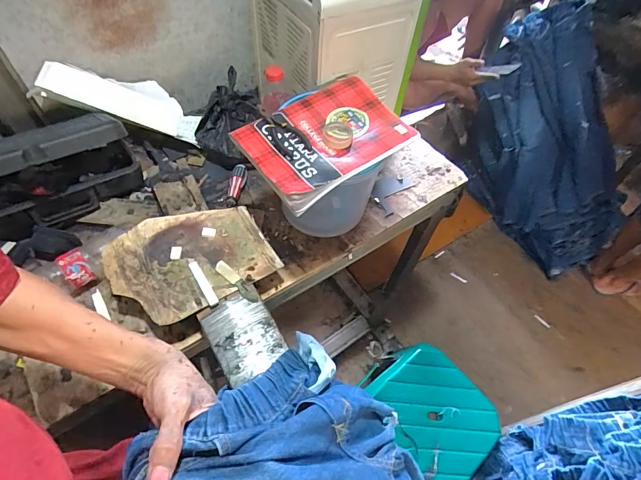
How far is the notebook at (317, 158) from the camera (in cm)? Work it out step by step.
Edge pixels: (263, 177), (379, 99)
Real size ≈ 21.6 cm
Size in pixels = √((379 − 263)² + (177 − 99)²) = 140 px
Focal length ≈ 370 px
Depth = focal length × real size / size in pixels = 370 × 21.6 / 140 = 57.1 cm
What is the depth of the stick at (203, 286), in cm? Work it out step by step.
Edge pixels: (191, 260), (215, 305)
Real size ≈ 7.9 cm
Size in pixels = √((215 − 191)² + (305 − 260)²) = 51 px
Depth = focal length × real size / size in pixels = 370 × 7.9 / 51 = 57.3 cm
